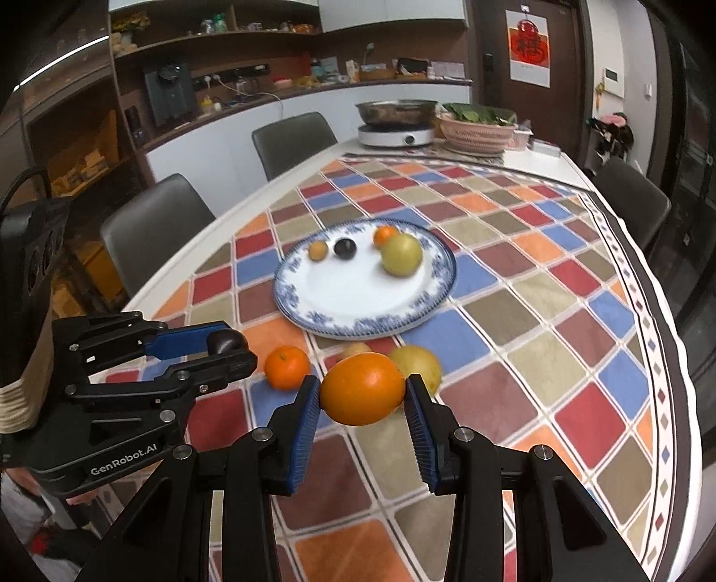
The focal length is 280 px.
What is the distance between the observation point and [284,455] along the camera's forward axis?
0.070m

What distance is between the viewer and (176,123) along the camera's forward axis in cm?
90.2

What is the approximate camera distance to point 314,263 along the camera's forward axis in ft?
1.153

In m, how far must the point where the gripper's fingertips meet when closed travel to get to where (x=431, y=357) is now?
0.081

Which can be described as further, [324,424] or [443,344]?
[443,344]

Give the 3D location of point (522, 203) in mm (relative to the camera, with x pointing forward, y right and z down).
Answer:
(434, 306, -200)

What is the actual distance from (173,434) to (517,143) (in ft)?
3.548

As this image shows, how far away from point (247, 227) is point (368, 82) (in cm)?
177.9

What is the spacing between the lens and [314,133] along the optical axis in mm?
916

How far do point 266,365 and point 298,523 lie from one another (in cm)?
13.2

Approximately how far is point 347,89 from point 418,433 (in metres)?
2.169

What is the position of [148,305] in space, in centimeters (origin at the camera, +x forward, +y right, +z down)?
(35.4, -35.0, -0.5)

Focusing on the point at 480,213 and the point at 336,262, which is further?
the point at 480,213

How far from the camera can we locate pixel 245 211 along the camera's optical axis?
0.531m

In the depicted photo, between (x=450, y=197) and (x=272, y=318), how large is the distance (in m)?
0.377

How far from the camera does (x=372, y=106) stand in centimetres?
66.5

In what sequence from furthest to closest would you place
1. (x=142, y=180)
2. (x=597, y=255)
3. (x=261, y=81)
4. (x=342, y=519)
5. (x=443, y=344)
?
1. (x=261, y=81)
2. (x=142, y=180)
3. (x=597, y=255)
4. (x=443, y=344)
5. (x=342, y=519)

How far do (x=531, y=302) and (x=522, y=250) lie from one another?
4.18 inches

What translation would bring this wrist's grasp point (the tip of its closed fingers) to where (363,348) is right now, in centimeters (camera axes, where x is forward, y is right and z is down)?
(9.9, 0.0, -0.3)

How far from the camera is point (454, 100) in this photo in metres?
1.365

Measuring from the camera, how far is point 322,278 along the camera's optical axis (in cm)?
33.1

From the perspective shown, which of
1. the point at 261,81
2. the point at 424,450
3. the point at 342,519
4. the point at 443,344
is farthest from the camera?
the point at 261,81

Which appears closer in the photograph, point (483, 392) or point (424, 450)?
point (424, 450)

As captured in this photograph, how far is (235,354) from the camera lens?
0.444ft

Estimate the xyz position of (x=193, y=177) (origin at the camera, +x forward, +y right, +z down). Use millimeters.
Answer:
(847, -665, -514)

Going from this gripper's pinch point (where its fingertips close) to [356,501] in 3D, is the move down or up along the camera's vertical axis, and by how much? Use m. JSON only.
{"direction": "down", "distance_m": 0.101}

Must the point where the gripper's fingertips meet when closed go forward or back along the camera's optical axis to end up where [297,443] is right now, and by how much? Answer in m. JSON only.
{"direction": "back", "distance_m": 0.053}
